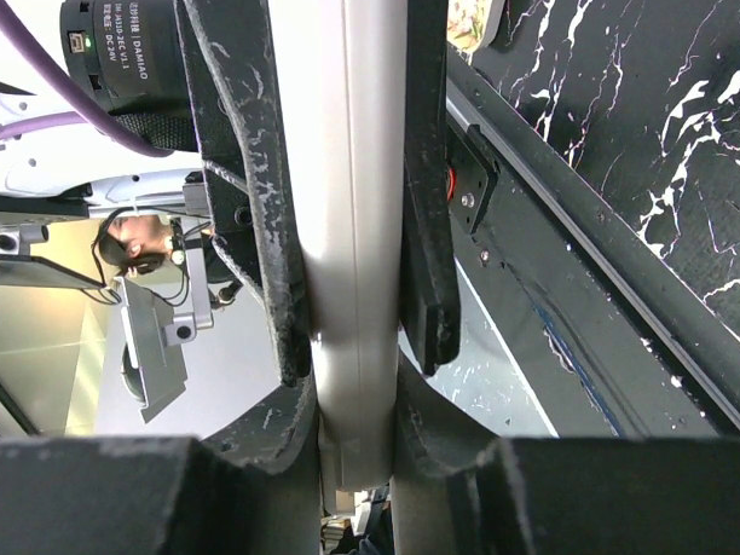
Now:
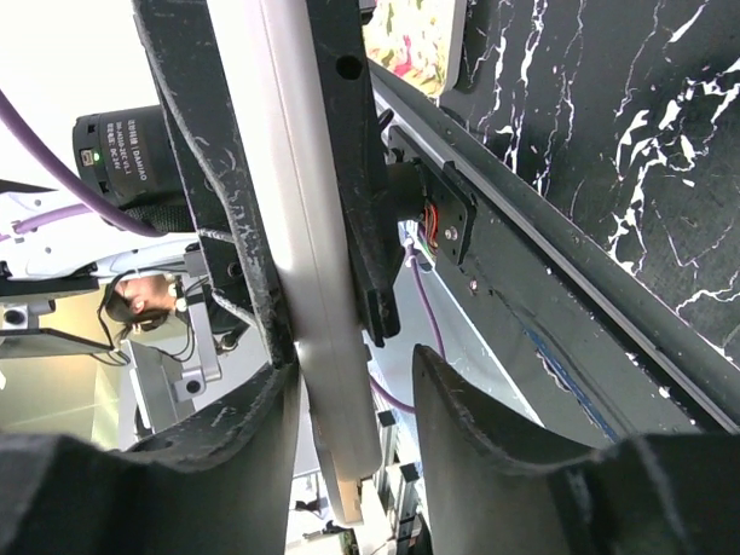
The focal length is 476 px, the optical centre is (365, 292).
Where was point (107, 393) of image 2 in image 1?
[93, 331]
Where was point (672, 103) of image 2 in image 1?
[738, 74]
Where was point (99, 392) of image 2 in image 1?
[86, 329]
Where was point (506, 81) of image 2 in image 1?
[549, 41]
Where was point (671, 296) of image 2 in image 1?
[701, 284]
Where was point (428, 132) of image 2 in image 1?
[454, 92]
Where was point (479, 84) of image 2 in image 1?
[519, 42]
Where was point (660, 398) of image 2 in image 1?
[671, 387]
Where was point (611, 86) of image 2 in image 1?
[669, 52]
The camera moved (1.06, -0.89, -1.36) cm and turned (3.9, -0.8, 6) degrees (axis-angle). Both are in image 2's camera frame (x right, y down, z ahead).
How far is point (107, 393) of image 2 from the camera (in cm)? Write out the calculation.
In image 1: (93, 331)
Lens distortion: small
Corrected for the turn = (93, 331) rotated by (-3.9, 0.8, -6) degrees = (106, 391)
Parallax in y = 391 - 393 = -2 px, too small to triangulate
Depth by eye ~ 322.9 cm
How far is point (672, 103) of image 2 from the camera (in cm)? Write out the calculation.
In image 1: (738, 74)
Lens distortion: small
Corrected for the turn = (738, 74) rotated by (-3.9, 0.8, -6) degrees = (714, 73)
Parallax in x = 714 - 672 = 42 px
Pixels from centre = 714 - 365 = 349 px
Depth = (focal length * move right - pixels from centre * move ahead) / parallax = (476 * 1.06 - 349 * (-1.36)) / 42 = (504.56 - (-474.64)) / 42 = 979.2 / 42 = 23.3 cm
